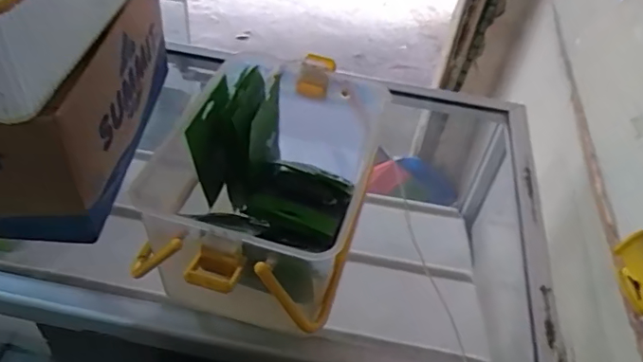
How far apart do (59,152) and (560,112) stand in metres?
1.049

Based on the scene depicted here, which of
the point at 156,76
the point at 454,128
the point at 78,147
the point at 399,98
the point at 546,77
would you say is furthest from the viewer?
the point at 454,128

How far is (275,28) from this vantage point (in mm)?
2521

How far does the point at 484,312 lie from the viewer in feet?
2.785

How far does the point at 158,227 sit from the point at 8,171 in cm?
16.3

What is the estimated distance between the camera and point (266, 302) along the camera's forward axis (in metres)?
0.543

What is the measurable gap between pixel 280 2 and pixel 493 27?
4.367 ft

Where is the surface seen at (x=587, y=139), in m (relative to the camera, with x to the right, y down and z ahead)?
(0.407, -0.063, 0.815)

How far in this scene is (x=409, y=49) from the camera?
107.99 inches

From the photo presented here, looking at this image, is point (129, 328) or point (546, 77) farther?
point (546, 77)

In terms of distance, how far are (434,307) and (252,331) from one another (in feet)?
1.309

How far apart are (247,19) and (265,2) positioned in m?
0.124

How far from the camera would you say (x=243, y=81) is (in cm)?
57.3

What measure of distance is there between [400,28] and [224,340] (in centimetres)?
239.0

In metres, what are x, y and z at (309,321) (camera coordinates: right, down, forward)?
(-0.011, 0.125, 0.473)

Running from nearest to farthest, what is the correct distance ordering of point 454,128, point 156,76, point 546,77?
point 156,76, point 546,77, point 454,128

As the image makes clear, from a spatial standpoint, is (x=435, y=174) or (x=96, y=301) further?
(x=435, y=174)

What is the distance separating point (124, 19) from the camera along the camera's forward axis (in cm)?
56.1

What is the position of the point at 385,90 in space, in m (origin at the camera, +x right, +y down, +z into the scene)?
(0.098, -0.139, 0.819)

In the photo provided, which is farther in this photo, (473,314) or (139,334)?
(473,314)

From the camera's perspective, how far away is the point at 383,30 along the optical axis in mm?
2598

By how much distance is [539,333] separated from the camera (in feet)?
1.879

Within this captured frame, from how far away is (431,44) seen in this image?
8.999 feet
